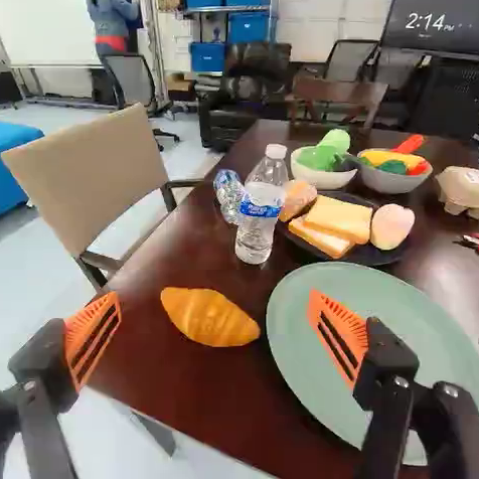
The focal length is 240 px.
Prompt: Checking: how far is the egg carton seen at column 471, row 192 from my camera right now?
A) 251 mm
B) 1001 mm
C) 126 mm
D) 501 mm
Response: D

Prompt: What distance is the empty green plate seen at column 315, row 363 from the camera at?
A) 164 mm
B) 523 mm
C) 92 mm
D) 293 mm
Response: D

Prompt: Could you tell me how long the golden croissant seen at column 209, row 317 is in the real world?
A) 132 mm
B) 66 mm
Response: A

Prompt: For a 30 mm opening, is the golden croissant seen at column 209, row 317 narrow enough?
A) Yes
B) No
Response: B

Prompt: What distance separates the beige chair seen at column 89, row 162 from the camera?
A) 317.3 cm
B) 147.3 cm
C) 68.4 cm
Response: C

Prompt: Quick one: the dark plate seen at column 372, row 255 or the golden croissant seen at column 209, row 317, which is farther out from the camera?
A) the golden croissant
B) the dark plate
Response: B

